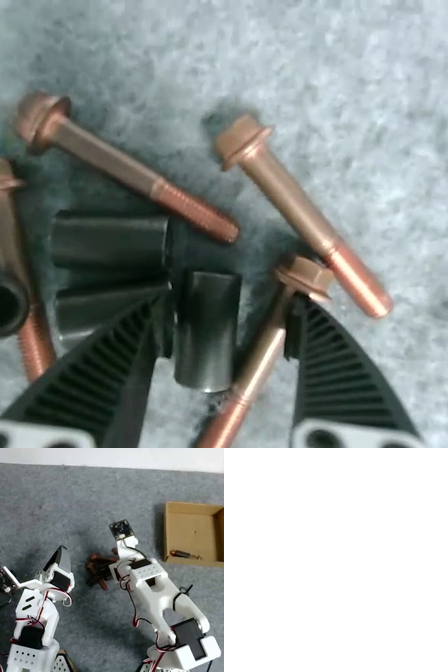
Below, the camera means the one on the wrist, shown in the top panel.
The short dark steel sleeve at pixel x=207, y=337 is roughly 0.02 m across.
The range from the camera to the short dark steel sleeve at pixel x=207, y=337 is 0.12 m.
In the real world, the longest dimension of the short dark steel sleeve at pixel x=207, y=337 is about 0.03 m.
